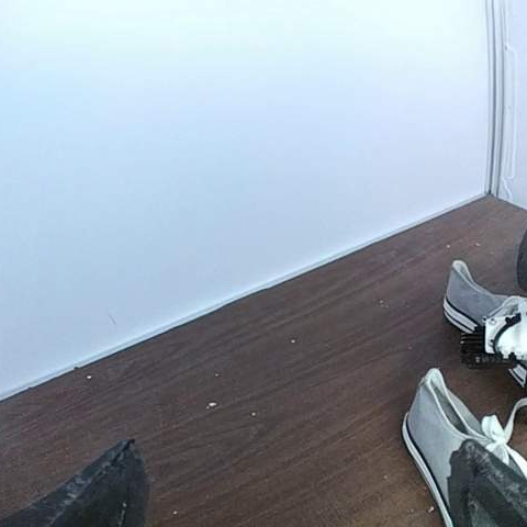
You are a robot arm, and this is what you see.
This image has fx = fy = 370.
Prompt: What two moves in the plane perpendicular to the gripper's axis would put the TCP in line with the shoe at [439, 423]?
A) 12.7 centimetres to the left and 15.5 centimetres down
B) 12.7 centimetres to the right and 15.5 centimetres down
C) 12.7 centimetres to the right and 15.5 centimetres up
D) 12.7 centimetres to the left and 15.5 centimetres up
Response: B

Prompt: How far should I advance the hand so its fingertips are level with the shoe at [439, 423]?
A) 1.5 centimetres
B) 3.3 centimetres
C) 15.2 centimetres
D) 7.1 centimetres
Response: C

